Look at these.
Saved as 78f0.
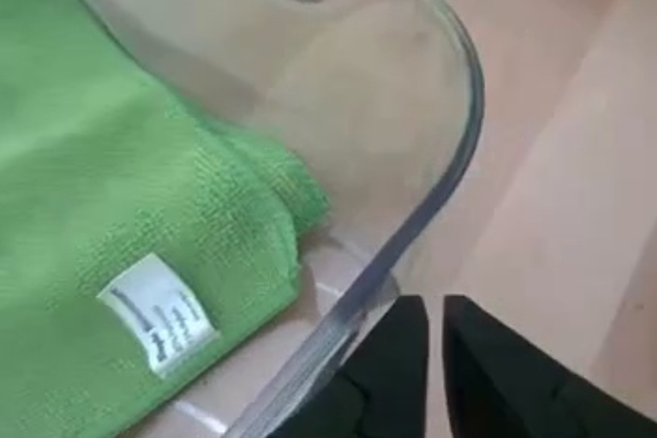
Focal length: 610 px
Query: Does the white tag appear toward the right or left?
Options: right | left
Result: left
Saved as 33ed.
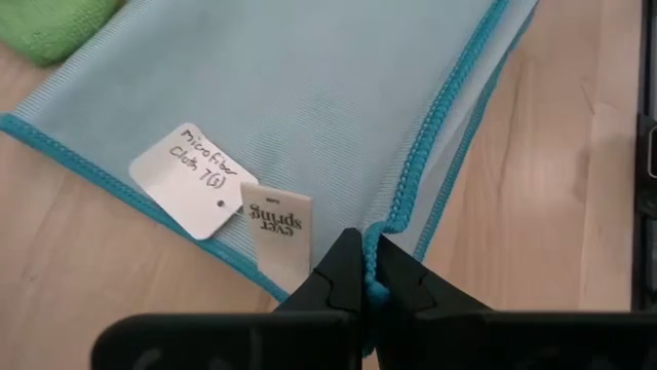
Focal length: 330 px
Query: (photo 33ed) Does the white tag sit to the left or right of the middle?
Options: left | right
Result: left
